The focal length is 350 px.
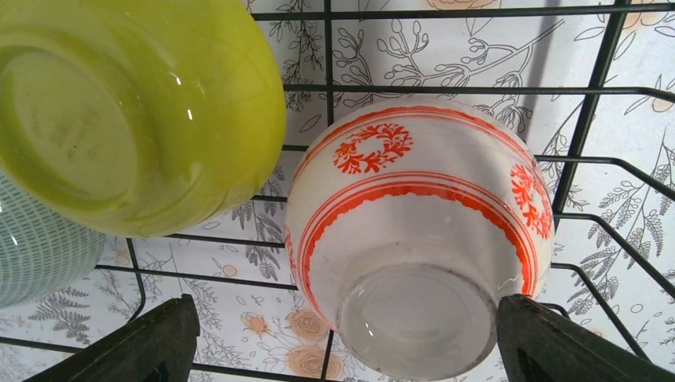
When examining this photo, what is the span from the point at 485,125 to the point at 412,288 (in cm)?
6.2

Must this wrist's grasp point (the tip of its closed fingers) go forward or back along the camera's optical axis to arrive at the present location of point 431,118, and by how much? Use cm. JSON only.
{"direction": "forward", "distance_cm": 2.0}

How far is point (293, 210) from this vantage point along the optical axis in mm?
126

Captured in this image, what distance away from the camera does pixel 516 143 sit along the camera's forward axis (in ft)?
0.397

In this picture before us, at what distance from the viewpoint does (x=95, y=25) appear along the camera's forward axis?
9.7cm

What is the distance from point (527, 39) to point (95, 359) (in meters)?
0.171

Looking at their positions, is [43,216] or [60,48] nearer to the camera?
[60,48]

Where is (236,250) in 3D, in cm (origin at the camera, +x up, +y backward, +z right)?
(-3.7, -21.4, -6.4)

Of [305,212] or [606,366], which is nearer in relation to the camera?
[606,366]

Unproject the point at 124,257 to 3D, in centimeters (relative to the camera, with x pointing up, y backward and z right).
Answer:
(-4.6, -23.2, -14.5)

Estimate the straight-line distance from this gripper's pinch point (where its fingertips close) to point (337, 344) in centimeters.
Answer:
16.3

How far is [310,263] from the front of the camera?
0.116 metres

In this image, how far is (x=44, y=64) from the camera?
0.099 meters

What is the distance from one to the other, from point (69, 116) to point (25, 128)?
19 mm

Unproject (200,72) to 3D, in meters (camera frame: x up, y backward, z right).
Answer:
(0.037, -0.108, -0.043)

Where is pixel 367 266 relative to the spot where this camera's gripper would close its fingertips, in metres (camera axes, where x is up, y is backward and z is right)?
(0.013, -0.003, 0.006)

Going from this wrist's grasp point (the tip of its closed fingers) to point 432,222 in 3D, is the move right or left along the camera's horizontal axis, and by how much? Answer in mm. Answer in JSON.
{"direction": "right", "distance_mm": 25}

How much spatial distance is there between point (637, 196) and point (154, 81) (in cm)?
20.9

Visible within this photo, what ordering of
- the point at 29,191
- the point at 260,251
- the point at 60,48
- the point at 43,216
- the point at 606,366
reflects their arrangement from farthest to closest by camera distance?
1. the point at 260,251
2. the point at 43,216
3. the point at 29,191
4. the point at 60,48
5. the point at 606,366

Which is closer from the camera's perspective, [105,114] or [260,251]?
[105,114]

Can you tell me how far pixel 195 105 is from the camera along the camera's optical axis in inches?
4.22

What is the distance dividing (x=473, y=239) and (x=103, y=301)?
276 millimetres

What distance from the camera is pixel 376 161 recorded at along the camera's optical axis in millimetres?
108

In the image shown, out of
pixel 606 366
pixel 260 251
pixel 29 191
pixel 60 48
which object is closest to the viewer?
pixel 606 366

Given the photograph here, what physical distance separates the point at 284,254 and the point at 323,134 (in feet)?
0.329

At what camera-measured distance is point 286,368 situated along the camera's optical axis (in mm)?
260

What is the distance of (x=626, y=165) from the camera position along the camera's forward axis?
0.501 feet
